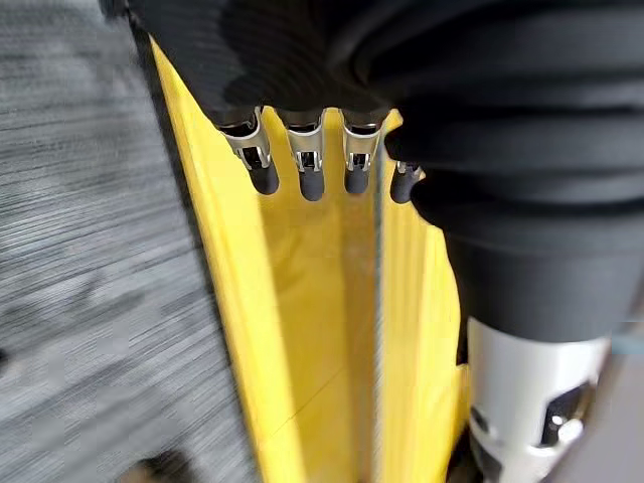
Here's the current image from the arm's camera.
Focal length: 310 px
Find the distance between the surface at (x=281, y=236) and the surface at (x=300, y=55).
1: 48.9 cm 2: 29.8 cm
1
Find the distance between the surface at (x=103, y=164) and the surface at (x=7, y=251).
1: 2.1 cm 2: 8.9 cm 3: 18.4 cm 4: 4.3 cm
3
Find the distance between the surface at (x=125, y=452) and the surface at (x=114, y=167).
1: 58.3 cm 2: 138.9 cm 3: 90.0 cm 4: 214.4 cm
1
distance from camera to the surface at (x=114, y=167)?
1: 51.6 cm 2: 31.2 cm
1
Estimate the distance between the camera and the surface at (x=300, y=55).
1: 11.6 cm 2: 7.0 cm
2
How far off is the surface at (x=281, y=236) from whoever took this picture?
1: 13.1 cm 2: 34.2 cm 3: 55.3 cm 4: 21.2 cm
3
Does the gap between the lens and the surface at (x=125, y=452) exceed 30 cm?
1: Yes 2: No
1
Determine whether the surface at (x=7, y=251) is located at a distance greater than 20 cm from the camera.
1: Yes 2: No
1
